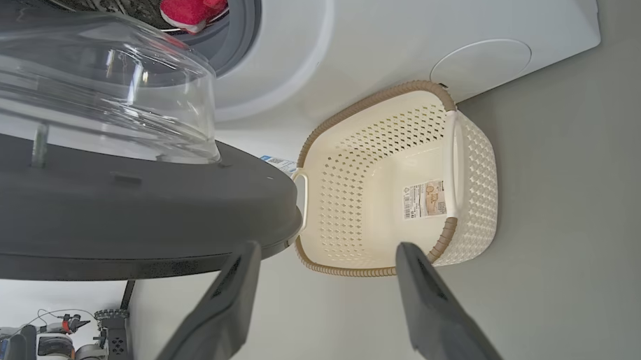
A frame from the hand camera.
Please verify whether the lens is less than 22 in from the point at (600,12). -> Yes
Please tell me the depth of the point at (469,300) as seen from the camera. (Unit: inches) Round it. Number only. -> 18
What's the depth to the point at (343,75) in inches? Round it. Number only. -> 18
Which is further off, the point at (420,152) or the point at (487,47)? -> point at (420,152)
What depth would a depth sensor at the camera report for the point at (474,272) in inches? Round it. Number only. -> 18
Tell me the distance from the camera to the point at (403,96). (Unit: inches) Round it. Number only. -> 18
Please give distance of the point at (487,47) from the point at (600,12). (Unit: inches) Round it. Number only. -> 6
